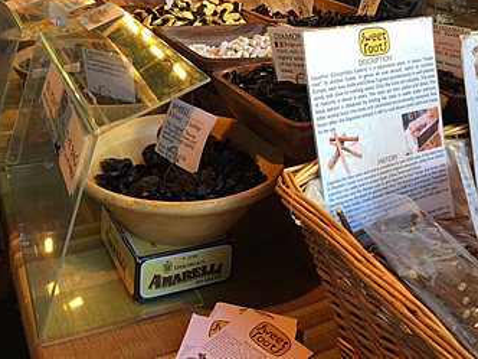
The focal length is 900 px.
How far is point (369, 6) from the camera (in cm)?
212.2
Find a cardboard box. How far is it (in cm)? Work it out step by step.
Pixel: (163, 261)
Edges: (108, 253), (229, 273)
Size in the image = sqrt((229 - 108)^2 + (273 - 253)^2) = 123 px
Actual size ≈ 20.2 cm
Depth = focal length * actual size / size in the image = 900 * 20.2 / 123 = 147.8 cm
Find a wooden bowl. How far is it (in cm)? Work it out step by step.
Pixel: (180, 212)
Edges: (85, 191), (275, 182)
Size in the image = sqrt((275 - 85)^2 + (191 - 182)^2) = 190 px
Actual size ≈ 30.3 cm
Depth = focal length * actual size / size in the image = 900 * 30.3 / 190 = 143.5 cm
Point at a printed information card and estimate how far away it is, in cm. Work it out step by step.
Pixel: (377, 117)
Edges: (363, 25), (390, 209)
Size in the image = sqrt((390 - 363)^2 + (209 - 25)^2) = 186 px
Actual size ≈ 27.5 cm
Depth = focal length * actual size / size in the image = 900 * 27.5 / 186 = 133.1 cm
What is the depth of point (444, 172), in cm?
139.9
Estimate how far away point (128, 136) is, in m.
1.669
